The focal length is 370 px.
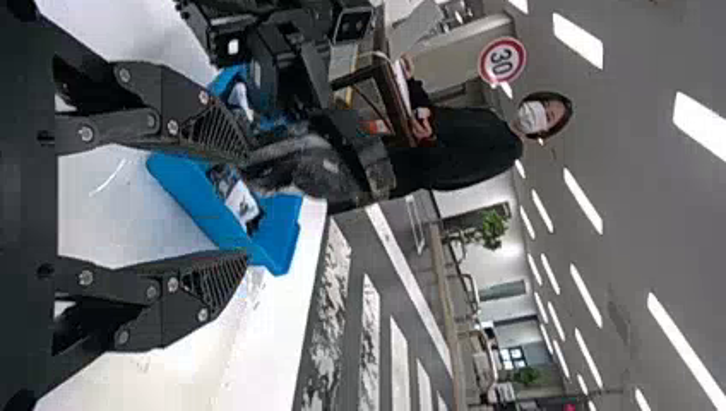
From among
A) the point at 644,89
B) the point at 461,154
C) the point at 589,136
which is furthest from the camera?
the point at 589,136

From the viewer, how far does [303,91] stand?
1.061 feet

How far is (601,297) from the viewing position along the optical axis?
5.60m

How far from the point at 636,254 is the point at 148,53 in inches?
202.94

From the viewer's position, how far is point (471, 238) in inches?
343.82

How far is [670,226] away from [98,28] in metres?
4.48

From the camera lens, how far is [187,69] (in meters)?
0.55

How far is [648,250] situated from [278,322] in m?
4.70

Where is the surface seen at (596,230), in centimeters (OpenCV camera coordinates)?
(321.1, 37.5, 520.6)

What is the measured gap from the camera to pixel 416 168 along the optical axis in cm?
152.0

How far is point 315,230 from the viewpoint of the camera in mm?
840

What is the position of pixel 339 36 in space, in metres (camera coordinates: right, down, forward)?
(-0.032, -0.186, 0.413)

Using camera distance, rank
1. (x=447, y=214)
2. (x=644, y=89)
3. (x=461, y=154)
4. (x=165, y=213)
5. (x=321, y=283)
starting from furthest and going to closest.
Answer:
(x=447, y=214) → (x=644, y=89) → (x=321, y=283) → (x=461, y=154) → (x=165, y=213)

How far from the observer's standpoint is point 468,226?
29.042ft

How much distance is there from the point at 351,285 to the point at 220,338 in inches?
106.65

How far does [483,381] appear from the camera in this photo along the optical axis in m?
7.65

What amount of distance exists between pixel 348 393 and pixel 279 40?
8.477 feet

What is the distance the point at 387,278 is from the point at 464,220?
17.105 feet

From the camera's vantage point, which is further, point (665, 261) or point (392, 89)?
point (665, 261)

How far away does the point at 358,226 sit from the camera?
3793 millimetres

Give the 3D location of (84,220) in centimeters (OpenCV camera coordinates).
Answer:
(-26.5, 1.5, 34.4)

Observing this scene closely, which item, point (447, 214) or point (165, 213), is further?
point (447, 214)
